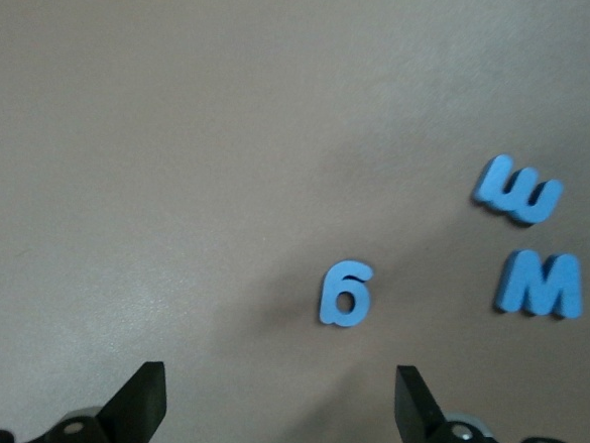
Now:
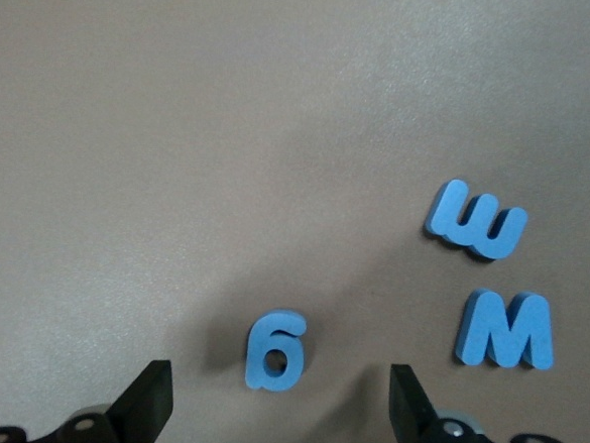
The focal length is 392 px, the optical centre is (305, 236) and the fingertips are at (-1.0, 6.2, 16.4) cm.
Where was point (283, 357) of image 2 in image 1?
[352, 298]
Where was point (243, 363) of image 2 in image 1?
[317, 303]
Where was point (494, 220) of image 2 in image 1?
[534, 190]
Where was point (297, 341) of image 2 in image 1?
[364, 285]
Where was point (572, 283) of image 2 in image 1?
out of view
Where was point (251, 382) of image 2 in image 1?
[325, 318]
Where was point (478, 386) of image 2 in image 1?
[515, 332]
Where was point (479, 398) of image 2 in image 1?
[515, 342]
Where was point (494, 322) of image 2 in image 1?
[531, 276]
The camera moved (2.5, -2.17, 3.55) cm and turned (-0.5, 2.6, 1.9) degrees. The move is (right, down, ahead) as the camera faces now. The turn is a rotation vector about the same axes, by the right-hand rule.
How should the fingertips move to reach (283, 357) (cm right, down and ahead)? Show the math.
Same point in image 1: (352, 298)
Lens distortion: small
Corrected for the turn = (352, 298) rotated by (0.5, -2.6, -1.9) degrees = (336, 293)
Parallax in y = 293 - 357 = -64 px
Pixels from centre = 293 - 236 = 57 px
Depth = (focal length * move down - pixels from centre * move ahead) / parallax = (392 * (-2.17) - 57 * 3.55) / (-64) = (-850.64 - 202.35) / (-64) = -1052.99 / (-64) = 16.5 cm
Right of the camera = (x - centre x) * depth / focal length = (283 - 305) * 16.5 / 392 = -0.9 cm
Down from the camera = (y - centre y) * depth / focal length = (357 - 236) * 16.5 / 392 = 5.1 cm
Offset = (right, down, depth) - fingertips = (-0.9, 5.1, 16.5) - (-1.0, 6.2, 16.4) = (0.1, -1.1, 0.1) cm
Between the fingers? maybe
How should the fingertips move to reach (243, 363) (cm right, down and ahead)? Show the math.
Same point in image 1: (317, 303)
Lens distortion: small
Corrected for the turn = (317, 303) rotated by (0.5, -2.6, -1.9) degrees = (301, 299)
Parallax in y = 299 - 363 = -64 px
Pixels from centre = 299 - 236 = 63 px
Depth = (focal length * move down - pixels from centre * move ahead) / parallax = (392 * (-2.17) - 63 * 3.55) / (-64) = (-850.64 - 223.65) / (-64) = -1074.29 / (-64) = 16.8 cm
Right of the camera = (x - centre x) * depth / focal length = (243 - 305) * 16.8 / 392 = -2.7 cm
Down from the camera = (y - centre y) * depth / focal length = (363 - 236) * 16.8 / 392 = 5.4 cm
Offset = (right, down, depth) - fingertips = (-2.7, 5.4, 16.8) - (-1.0, 6.2, 16.4) = (-1.7, -0.8, 0.4) cm
Between the fingers? maybe
